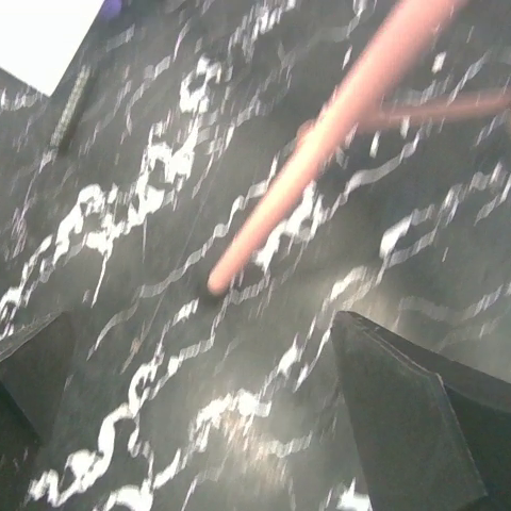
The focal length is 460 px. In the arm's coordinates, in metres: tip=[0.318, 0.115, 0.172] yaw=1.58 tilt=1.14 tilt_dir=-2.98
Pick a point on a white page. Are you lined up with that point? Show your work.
White page: at (23, 34)
Spot straight below the gripper: (279, 345)
Gap right in the picture ≈ -0.200 m
Gap up in the picture ≈ 0.261 m
Picture right, in the arm's axes = (cos(yaw), sin(yaw)) = (cos(1.58), sin(1.58)) = (-0.009, 1.000)
Picture up, in the arm's axes = (-sin(yaw), cos(yaw)) = (-1.000, -0.009)
Move = gap right · picture right + gap up · picture up = -0.200 · (-0.009, 1.000) + 0.261 · (-1.000, -0.009) = (-0.259, -0.202) m
Goal = tip + move = (0.318, 0.115) + (-0.259, -0.202) = (0.059, -0.087) m
Length of the move = √((-0.259)² + (-0.202)²) = 0.328 m
Lined up (within 0.02 m)? 0.328 ≥ 0.02, so no
